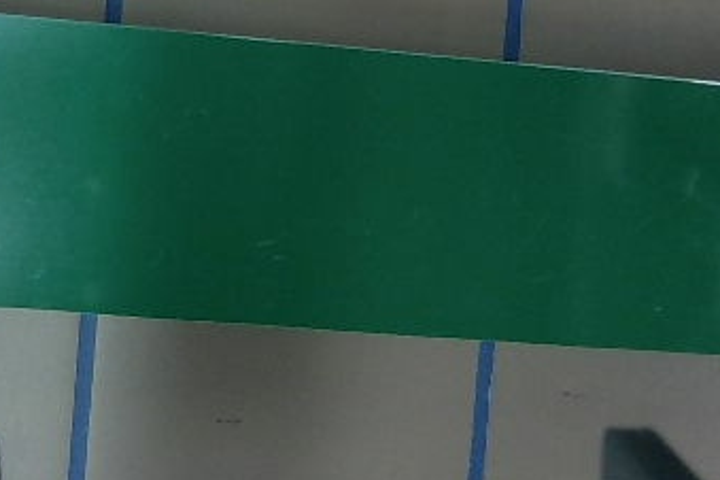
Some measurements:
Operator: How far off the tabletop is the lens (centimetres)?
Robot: 57.8
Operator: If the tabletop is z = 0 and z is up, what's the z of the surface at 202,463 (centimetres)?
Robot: 0.0
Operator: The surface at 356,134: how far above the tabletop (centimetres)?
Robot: 7.4
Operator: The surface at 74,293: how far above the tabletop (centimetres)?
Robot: 7.3
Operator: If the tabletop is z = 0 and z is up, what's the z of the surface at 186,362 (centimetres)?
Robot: 0.0
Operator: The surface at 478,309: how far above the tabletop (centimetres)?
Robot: 7.5
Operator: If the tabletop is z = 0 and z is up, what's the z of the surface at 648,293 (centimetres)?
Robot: 7.5
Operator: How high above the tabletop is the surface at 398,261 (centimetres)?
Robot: 7.5
